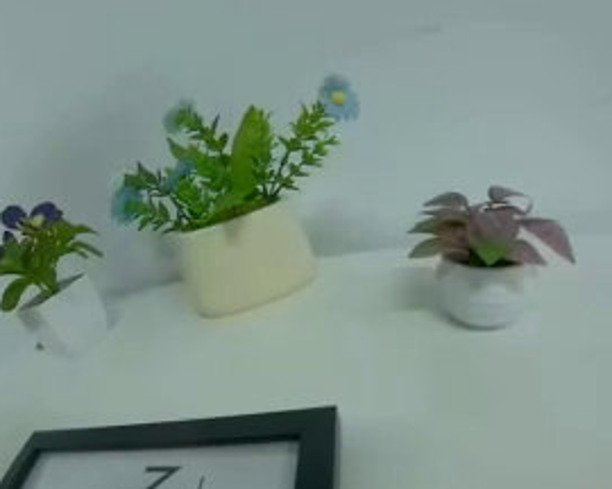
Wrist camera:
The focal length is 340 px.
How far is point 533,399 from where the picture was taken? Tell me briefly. Looks like 5.3 in.
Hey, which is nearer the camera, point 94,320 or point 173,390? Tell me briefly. Point 173,390 is nearer.
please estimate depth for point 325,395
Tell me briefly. Looks like 6.7 in.
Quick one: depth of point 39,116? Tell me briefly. Roughly 15.6 in from the viewpoint.
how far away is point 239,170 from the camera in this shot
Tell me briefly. Its depth is about 11.9 in.
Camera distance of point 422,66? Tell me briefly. About 12.4 in from the camera.
